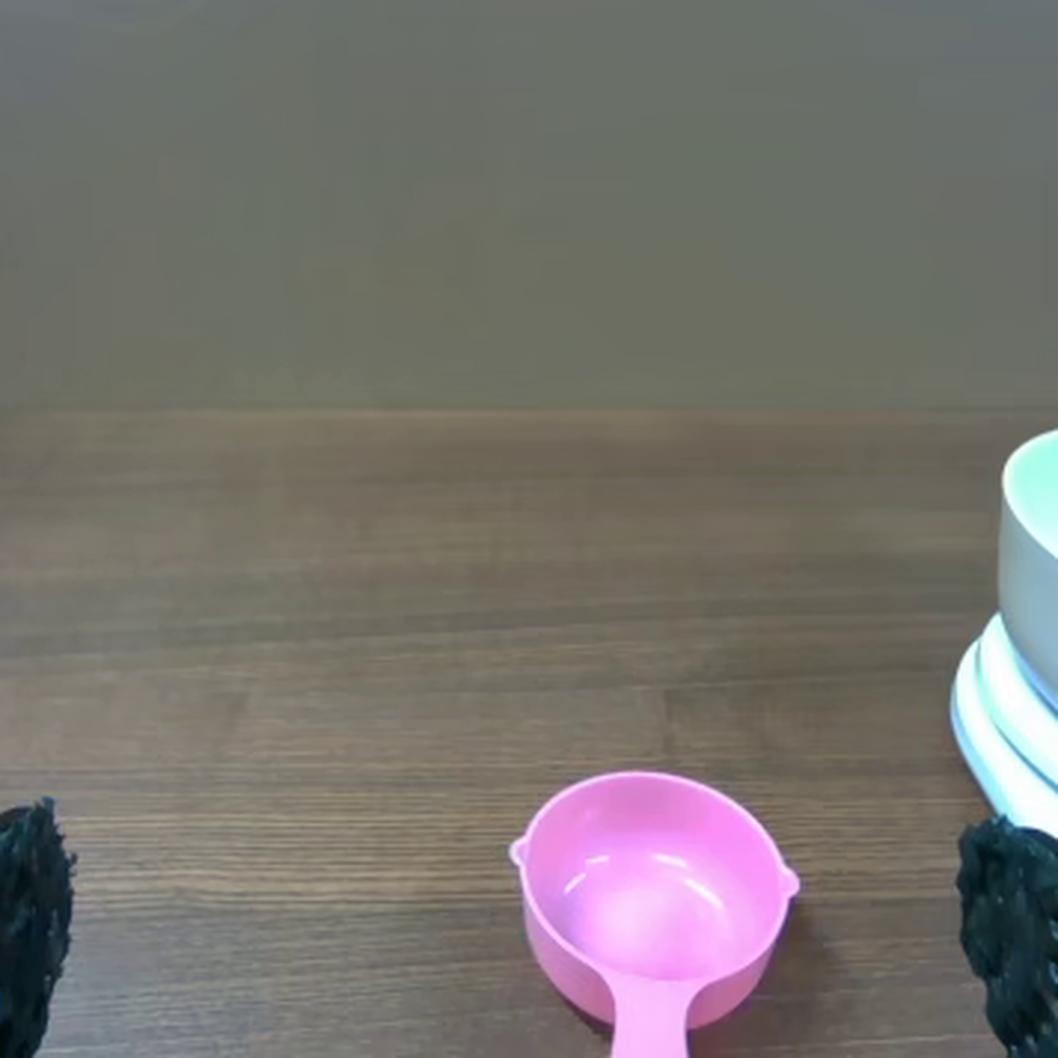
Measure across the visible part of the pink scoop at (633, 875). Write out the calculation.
Physical size ≈ 7.4 cm
Edge pixels: (563, 791), (739, 1004)
Size in the image = √((739 − 563)² + (1004 − 791)²) = 276 px
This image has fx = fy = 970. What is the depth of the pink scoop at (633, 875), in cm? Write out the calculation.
Depth = focal length × physical size / size in the image = 970 × 7.4 / 276 = 26.0 cm
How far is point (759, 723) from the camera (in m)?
0.363
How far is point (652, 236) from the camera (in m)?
0.572
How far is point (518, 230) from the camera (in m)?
0.565
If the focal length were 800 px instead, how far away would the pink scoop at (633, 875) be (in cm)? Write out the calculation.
Depth = focal length × physical size / size in the image = 800 × 7.4 / 276 = 21.4 cm
